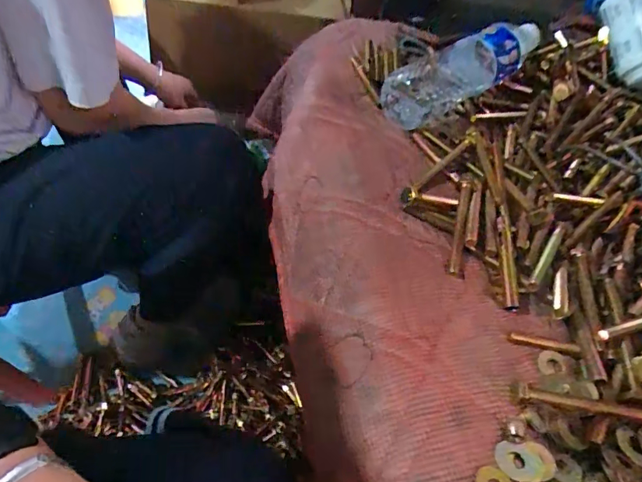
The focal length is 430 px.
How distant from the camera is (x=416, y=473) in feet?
0.833

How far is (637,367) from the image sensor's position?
11.72 inches

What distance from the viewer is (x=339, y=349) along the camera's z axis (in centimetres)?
32.7

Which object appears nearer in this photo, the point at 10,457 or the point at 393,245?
the point at 10,457

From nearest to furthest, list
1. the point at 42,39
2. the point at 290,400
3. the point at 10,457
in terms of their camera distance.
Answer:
the point at 10,457 → the point at 42,39 → the point at 290,400

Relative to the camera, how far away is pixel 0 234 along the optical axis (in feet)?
1.463

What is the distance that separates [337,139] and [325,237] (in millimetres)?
107

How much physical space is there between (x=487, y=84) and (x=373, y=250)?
27.4cm

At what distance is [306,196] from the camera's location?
44.8cm

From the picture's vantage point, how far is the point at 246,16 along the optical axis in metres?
0.894

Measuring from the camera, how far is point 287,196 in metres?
0.476

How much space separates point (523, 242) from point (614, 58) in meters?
0.281

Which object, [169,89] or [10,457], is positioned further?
[169,89]

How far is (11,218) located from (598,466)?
55.8cm

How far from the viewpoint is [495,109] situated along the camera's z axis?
0.526m

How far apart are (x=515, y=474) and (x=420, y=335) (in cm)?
10.0

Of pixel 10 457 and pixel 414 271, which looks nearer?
pixel 10 457

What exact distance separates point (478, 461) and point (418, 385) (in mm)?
54

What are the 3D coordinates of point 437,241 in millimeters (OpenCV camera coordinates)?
(98, 1, 377)

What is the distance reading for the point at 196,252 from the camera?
676 mm

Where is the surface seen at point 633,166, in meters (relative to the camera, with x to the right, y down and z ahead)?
(0.326, -0.077, 0.481)

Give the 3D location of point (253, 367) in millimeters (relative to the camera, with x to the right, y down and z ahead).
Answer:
(-114, 212, 707)

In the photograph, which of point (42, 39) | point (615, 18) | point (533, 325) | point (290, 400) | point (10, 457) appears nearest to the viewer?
point (10, 457)
